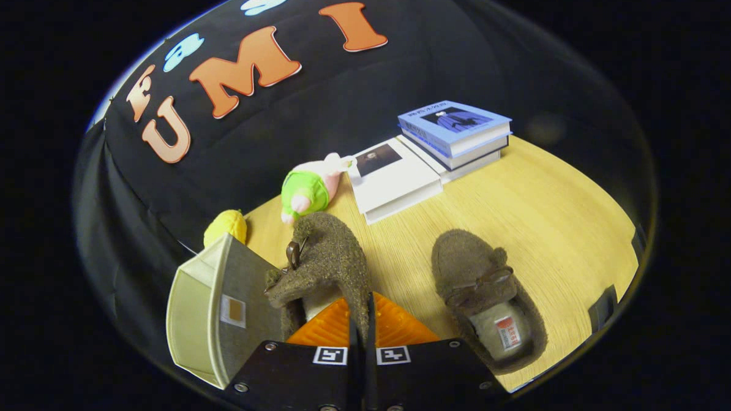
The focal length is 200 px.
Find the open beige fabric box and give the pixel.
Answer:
(201, 313)

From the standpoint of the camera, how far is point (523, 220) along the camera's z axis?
0.240 metres

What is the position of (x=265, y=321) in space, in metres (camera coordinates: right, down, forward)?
(-0.123, 0.162, 0.184)

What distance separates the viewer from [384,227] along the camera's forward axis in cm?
35.8

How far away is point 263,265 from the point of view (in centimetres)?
24.6

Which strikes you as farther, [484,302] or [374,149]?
[374,149]

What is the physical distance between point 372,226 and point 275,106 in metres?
0.570

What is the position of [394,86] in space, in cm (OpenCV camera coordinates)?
(10.4, -48.1, 58.7)

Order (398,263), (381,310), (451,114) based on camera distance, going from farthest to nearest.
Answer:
(451,114), (398,263), (381,310)

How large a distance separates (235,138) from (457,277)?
0.797m

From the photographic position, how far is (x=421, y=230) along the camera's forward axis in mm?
320

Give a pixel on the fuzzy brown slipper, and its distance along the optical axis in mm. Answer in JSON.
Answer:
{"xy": [324, 258], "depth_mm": 147}

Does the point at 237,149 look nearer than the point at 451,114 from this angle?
No

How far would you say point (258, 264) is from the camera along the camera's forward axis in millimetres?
236

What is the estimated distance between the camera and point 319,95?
1.867 feet

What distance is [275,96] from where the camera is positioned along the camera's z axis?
0.533m

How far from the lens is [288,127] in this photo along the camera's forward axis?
619 mm

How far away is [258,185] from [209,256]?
1.857ft

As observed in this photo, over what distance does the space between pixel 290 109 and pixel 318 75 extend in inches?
6.64
